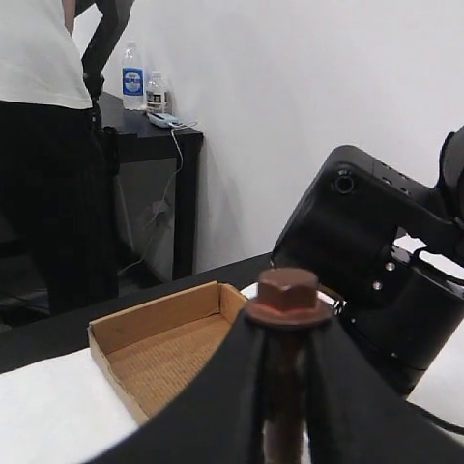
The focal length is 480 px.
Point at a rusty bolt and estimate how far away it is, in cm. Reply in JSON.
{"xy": [287, 292], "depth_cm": 10.4}
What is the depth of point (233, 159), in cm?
138.5
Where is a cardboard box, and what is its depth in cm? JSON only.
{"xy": [159, 338], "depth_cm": 51.9}
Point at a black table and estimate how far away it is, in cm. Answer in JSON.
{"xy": [149, 140], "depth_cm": 145.6}
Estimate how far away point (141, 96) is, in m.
1.77
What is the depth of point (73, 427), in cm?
40.5
